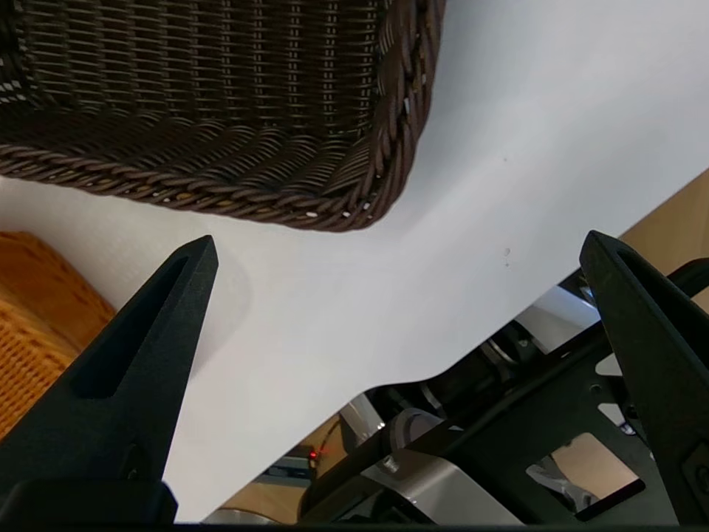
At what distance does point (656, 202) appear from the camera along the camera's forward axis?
10.81 inches

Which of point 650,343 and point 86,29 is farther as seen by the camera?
point 86,29

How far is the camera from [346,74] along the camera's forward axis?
10.97 inches

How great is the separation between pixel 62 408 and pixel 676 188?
31.0 centimetres

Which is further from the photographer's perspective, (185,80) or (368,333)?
(368,333)

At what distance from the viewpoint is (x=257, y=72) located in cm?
28.7

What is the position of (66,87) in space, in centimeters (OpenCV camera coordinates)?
(-18.7, -11.6, 30.8)

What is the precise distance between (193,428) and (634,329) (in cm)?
37.5

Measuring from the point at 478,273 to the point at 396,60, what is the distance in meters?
0.154

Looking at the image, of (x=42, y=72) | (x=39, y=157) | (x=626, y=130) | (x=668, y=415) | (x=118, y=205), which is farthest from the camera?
(x=118, y=205)

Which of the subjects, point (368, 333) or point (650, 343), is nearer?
point (650, 343)

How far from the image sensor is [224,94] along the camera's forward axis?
29.4 centimetres

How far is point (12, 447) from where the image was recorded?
6.7 centimetres

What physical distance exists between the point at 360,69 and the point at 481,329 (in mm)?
181

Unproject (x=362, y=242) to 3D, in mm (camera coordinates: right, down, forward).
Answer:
(6, -15, 319)

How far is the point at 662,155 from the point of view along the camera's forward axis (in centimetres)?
26.8

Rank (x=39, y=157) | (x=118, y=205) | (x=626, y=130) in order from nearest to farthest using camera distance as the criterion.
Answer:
(x=39, y=157)
(x=626, y=130)
(x=118, y=205)

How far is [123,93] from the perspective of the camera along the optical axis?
0.303m

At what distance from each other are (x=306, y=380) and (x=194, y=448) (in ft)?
0.424

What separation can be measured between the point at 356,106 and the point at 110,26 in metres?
0.161

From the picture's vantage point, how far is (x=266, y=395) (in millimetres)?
372

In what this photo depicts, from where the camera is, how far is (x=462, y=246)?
0.307 meters

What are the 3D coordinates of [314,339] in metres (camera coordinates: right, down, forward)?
(-0.029, 0.054, 0.348)
